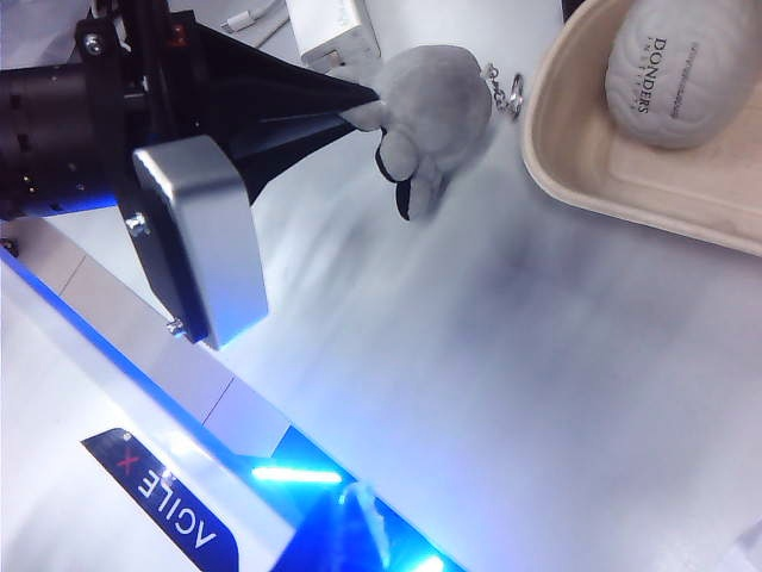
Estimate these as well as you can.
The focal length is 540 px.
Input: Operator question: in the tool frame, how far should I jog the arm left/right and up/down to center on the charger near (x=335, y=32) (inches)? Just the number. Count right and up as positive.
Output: (-1.1, 1.6)
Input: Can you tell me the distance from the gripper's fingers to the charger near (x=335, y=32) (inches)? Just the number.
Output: 11.6
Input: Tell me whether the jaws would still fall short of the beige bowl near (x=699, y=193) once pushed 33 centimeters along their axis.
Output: no
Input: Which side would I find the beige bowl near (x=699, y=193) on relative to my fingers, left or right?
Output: right
